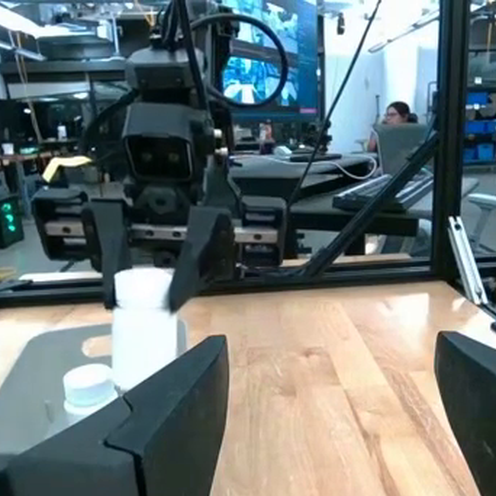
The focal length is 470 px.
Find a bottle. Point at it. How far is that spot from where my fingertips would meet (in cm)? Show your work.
Where the fingertips would meet: at (330, 348), depth ≈ 11.0 cm
Bottle: at (145, 325), depth ≈ 28.3 cm
Ahead = object depth − fingertip depth = 28.3 − 11.0 = 17.3 cm
Right of the fingertips ≈ -9.5 cm
Down from the fingertips ≈ 1.7 cm
Distance = √(ahead² + right² + down²) = √(17.3² + (-9.5)² + 1.7²) = 19.8 cm
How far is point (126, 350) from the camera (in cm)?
28.3
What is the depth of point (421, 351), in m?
0.531
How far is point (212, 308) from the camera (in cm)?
67.5
